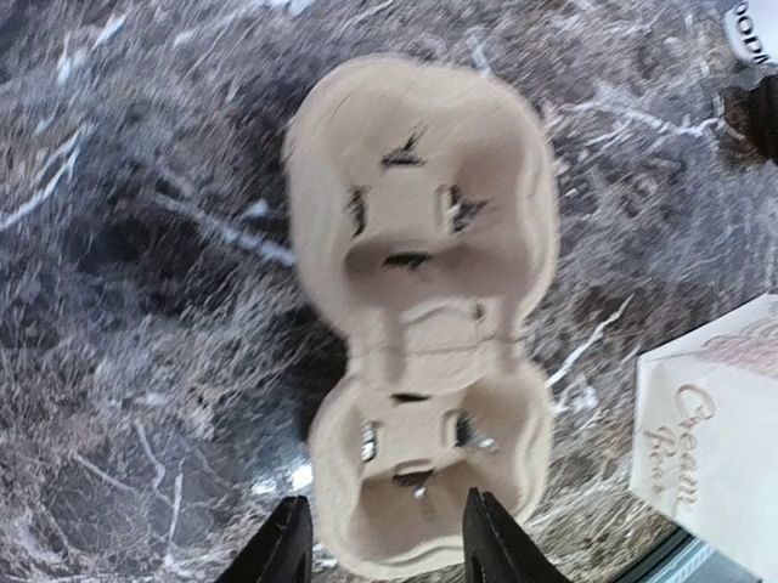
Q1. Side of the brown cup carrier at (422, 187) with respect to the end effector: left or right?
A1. Right for the brown cup carrier at (422, 187).

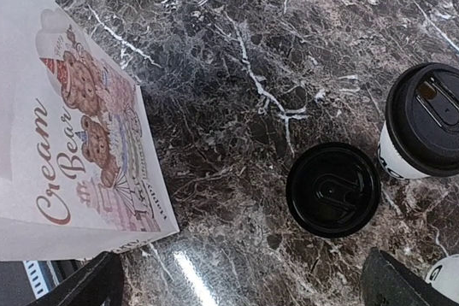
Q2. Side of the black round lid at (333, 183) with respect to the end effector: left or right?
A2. Right for the black round lid at (333, 183).

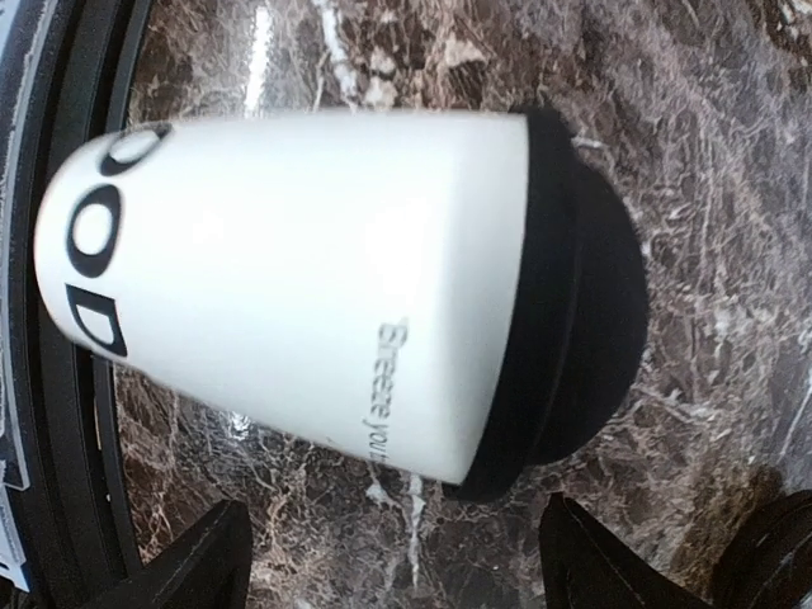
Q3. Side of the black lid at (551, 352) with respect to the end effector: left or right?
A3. Right for the black lid at (551, 352).

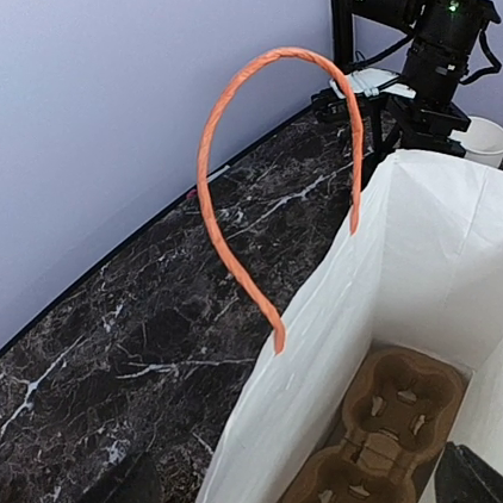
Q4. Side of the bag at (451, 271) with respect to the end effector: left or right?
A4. Right for the bag at (451, 271).

